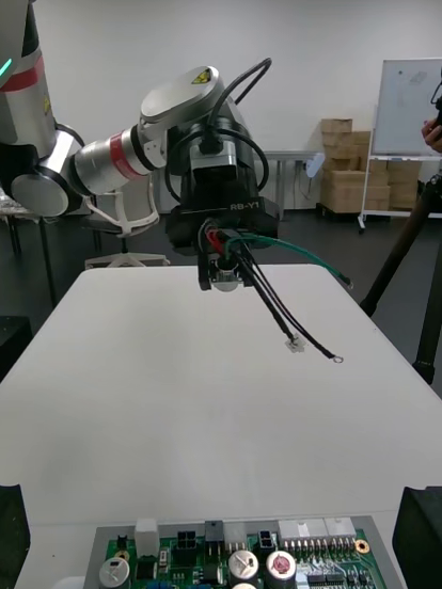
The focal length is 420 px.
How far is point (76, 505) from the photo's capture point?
1.525ft

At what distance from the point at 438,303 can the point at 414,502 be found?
3.283 ft

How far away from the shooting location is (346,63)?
14.589ft

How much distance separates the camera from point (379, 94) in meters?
4.122

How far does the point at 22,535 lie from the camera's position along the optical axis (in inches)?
3.92

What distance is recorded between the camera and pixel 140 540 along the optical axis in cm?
26.0

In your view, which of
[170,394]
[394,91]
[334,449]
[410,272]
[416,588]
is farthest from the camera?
[394,91]

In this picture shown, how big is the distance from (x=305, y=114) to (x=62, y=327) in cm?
441.5

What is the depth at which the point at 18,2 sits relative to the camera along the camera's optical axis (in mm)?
301

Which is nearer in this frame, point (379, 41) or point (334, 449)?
point (334, 449)

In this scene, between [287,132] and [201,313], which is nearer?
[201,313]

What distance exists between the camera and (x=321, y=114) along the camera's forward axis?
4.596m

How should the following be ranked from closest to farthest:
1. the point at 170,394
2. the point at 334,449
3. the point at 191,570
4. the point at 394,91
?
the point at 191,570 < the point at 334,449 < the point at 170,394 < the point at 394,91

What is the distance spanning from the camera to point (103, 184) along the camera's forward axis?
0.613 m

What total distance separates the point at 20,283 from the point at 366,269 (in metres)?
2.755

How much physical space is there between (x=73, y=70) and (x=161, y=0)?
114.7cm

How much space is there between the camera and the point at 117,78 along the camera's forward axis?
436.9 centimetres

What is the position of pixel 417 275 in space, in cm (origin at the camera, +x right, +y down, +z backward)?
(165.2, -15.7, -352.6)

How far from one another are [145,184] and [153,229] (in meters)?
1.350

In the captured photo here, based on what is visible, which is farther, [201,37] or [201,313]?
[201,37]

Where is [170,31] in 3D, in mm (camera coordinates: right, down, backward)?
(-521, -2704, -4273)

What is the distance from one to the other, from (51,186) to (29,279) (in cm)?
296.3

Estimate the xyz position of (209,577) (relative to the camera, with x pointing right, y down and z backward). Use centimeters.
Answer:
(-0.7, 17.1, -25.0)
